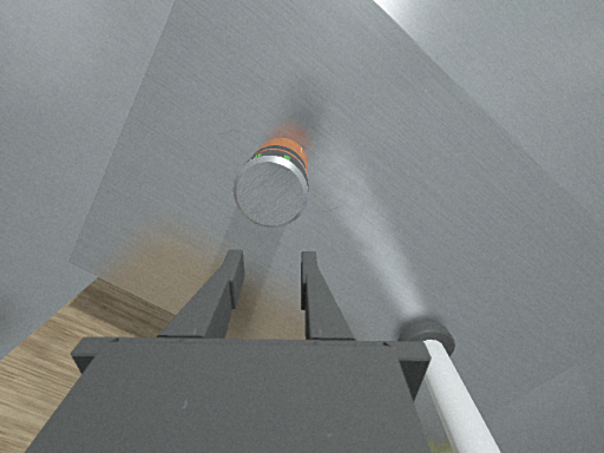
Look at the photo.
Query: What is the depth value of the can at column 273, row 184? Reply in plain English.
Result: The can at column 273, row 184 appears at a camera distance of 229 mm.
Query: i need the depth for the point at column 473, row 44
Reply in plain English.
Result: The estimated depth of the point at column 473, row 44 from the camera is 792 mm.
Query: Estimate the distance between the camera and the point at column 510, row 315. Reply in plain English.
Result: The distance from the camera to the point at column 510, row 315 comes out to 445 mm.
